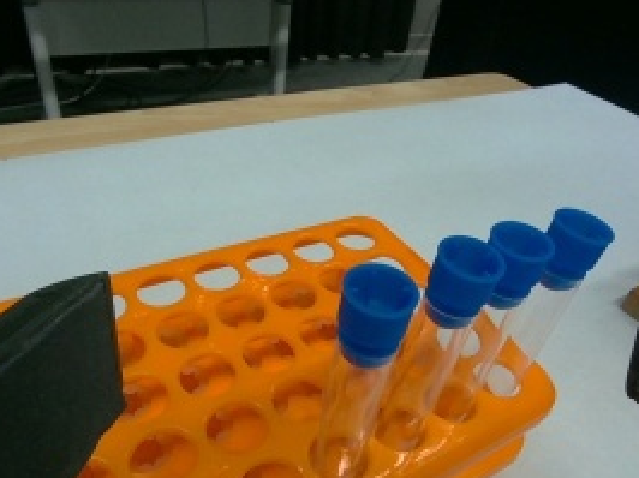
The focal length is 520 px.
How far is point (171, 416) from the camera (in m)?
0.157
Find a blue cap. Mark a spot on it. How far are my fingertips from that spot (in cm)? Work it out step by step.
Where the fingertips would meet: at (372, 304), depth ≈ 11.2 cm
Blue cap: at (378, 289), depth ≈ 11.1 cm
Ahead = object depth - fingertip depth = 11.1 - 11.2 = -0.1 cm
Right of the fingertips ≈ 0.1 cm
Down from the fingertips ≈ -0.3 cm
Distance = sqrt(ahead^2 + right^2 + down^2) = sqrt((-0.1)^2 + 0.1^2 + (-0.3)^2) = 0.3 cm
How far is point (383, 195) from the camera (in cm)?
36.8
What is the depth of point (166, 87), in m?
1.970
